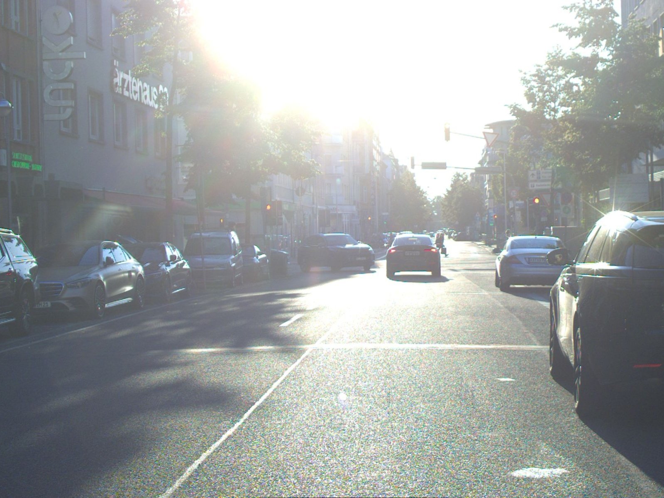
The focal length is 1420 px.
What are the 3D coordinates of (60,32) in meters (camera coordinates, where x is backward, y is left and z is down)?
(-40.17, 7.65, -6.05)

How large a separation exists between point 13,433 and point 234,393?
8.49 feet

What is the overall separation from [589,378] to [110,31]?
37.2m

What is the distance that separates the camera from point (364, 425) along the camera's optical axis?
1104 cm

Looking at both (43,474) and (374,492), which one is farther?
(43,474)

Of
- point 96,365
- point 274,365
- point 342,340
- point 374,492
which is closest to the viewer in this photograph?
point 374,492

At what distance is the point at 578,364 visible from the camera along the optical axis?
46.1 ft

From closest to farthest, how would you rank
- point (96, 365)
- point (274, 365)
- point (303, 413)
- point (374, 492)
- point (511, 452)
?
1. point (374, 492)
2. point (511, 452)
3. point (303, 413)
4. point (274, 365)
5. point (96, 365)

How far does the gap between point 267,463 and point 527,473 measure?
65.6 inches

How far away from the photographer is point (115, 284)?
27.3 meters

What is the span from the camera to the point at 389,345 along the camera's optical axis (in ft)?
60.0

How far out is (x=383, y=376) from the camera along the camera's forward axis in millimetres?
14509

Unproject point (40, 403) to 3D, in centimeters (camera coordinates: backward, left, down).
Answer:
(-1312, 269, 141)

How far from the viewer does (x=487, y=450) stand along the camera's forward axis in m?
9.83

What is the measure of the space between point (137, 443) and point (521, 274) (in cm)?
2557

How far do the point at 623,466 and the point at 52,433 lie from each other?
444 centimetres

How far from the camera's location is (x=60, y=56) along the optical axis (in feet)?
128

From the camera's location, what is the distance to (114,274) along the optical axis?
2713 cm

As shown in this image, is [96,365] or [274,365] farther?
[96,365]

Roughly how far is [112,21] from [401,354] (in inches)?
1254

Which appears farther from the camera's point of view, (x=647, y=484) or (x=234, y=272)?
(x=234, y=272)

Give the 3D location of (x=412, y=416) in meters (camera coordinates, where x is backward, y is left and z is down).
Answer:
(-11.47, -0.65, 1.34)

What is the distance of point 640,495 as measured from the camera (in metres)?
8.28
